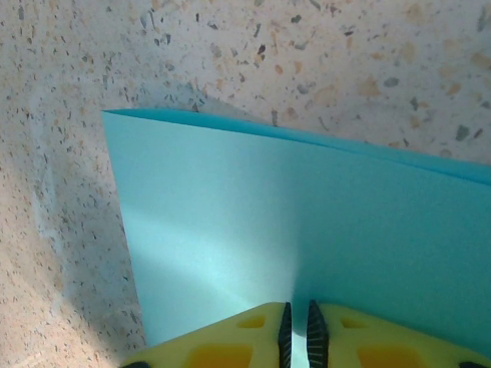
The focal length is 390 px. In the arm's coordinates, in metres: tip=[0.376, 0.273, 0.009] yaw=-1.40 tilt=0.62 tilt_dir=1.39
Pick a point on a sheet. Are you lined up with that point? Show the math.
Sheet: pixel (325, 222)
Where the gripper would land if it went straight down: (302, 321)
Error right in the picture: about 0.008 m
Error up in the picture: about 0.027 m
Picture right, in the arm's axes = (cos(yaw), sin(yaw)) = (cos(-1.40), sin(-1.40)) = (0.170, -0.985)
Picture up, in the arm's axes = (-sin(yaw), cos(yaw)) = (0.985, 0.170)
Move = error right * picture right + error up * picture up = 0.008 * (0.170, -0.985) + 0.027 * (0.985, 0.170) = (0.028, -0.003) m
Goal = tip + move = (0.376, 0.273) + (0.028, -0.003) = (0.404, 0.270) m
Distance to move = sqrt(0.028^2 + (-0.003)^2) = 0.028 m
Lined up (within 0.02 m)? 0.028 >= 0.02, so no
